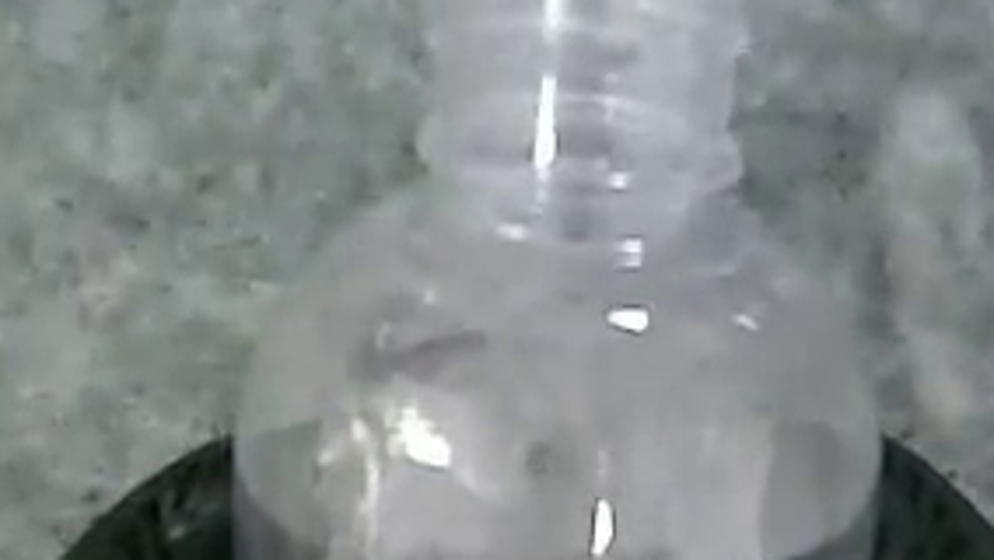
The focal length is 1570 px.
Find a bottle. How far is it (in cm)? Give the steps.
Pixel: (558, 442)
Edge pixels: (240, 493), (870, 514)
Size in pixels = √((870 - 240)² + (514 - 493)²) = 630 px
Actual size ≈ 4.6 cm
Depth = focal length · actual size / size in pixels = 1570 · 4.6 / 630 = 11.5 cm
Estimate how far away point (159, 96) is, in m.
0.115
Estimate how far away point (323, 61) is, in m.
0.115
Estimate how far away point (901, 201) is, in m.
0.119
